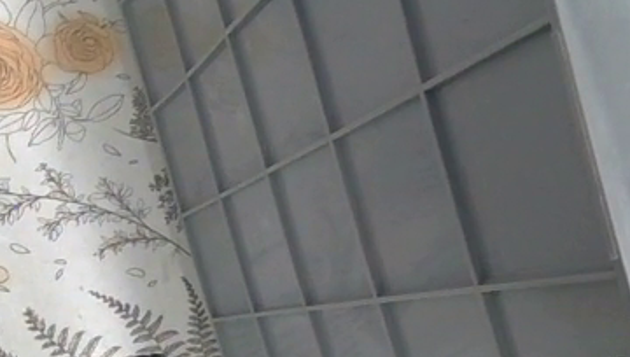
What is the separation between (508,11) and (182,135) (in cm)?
20.2

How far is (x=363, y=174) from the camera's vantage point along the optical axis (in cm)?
21.7

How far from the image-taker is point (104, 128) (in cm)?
37.5

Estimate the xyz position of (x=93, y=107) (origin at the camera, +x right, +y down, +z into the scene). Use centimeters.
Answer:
(-10.3, -3.2, 37.5)

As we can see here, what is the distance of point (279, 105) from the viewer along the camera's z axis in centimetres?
25.0

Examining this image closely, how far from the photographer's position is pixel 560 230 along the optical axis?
0.510 feet

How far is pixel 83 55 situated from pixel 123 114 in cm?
3.2

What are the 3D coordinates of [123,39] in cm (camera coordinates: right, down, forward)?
(-9.2, -6.6, 38.9)

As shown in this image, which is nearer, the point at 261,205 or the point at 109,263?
the point at 261,205

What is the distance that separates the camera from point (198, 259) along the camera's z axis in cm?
35.9

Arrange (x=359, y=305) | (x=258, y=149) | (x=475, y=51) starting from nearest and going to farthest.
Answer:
(x=475, y=51)
(x=359, y=305)
(x=258, y=149)

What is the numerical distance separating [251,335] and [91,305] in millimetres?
85

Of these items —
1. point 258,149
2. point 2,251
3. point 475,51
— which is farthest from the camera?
point 2,251

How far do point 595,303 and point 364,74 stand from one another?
0.09 meters

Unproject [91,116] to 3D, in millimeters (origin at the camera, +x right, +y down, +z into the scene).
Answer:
(-104, -28, 375)

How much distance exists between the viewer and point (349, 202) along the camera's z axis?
225mm

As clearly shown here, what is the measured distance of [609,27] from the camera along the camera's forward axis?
0.15 m

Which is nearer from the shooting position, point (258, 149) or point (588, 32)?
point (588, 32)

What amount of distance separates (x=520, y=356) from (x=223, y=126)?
0.16 metres

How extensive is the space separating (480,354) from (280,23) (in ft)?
0.38

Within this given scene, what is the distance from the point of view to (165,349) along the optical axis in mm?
365

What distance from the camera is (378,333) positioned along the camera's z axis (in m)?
0.23

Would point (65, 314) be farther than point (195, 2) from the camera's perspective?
Yes
